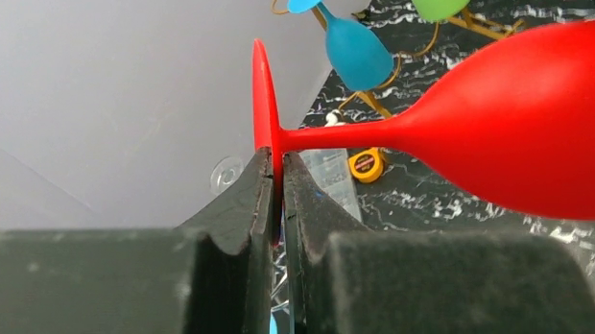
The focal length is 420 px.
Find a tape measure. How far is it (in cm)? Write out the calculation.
Location: (368, 162)
Edges: (352, 173), (384, 159)
Span in the image = √((384 − 352)² + (173 − 159)²) = 35 px
Real span ≈ 6.1 cm
Distance from the camera = focal length × real span ÷ span in the image = 420 × 6.1 ÷ 35 = 73.2 cm
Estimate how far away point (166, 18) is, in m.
0.696
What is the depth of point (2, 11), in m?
0.533
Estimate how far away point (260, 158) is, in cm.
13.1
